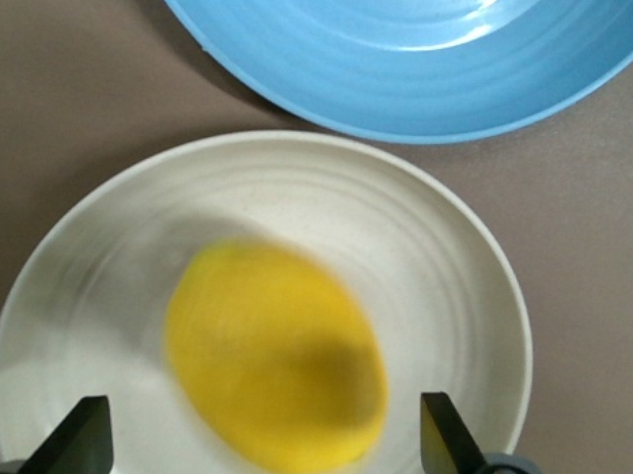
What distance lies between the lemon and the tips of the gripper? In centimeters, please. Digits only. 3.8
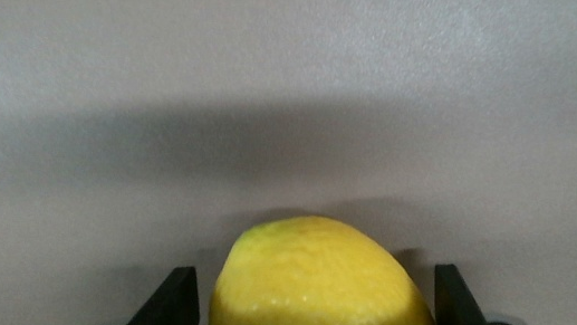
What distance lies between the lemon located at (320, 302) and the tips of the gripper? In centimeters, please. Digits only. 4.5
